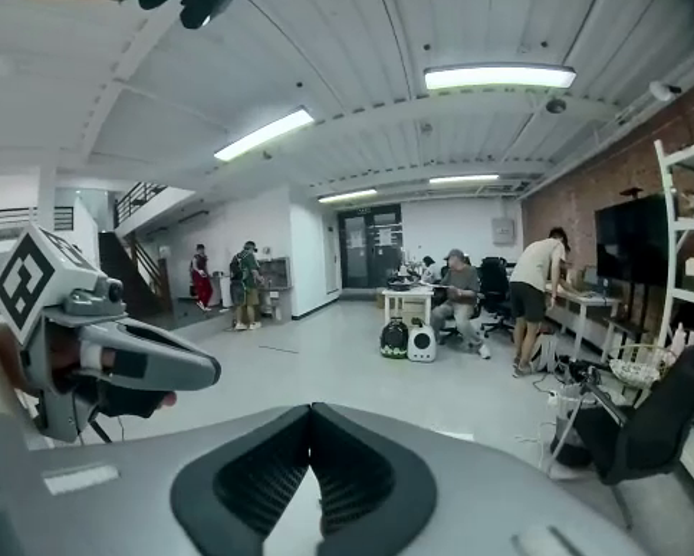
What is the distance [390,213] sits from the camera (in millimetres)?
5372

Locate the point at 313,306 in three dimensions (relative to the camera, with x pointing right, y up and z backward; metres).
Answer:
(-0.706, -0.617, -4.621)

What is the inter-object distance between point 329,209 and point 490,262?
3798mm

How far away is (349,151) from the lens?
10.321 ft

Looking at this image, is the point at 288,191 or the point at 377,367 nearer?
the point at 377,367

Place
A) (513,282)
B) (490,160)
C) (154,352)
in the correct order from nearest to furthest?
(154,352), (513,282), (490,160)

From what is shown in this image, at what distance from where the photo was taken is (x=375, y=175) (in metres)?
4.123

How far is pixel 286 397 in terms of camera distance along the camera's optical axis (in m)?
1.667

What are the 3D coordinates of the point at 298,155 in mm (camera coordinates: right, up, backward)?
(-691, 1870, -3069)

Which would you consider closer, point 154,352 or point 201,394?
point 154,352

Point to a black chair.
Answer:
[663, 411]

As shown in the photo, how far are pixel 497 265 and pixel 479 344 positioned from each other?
150.4 centimetres

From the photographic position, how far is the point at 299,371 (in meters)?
2.124

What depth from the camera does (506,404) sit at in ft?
4.725

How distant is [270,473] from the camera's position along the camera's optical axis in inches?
2.47

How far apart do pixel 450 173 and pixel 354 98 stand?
2.459 meters

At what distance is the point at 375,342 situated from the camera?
2.889m

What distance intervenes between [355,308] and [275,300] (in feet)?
5.991
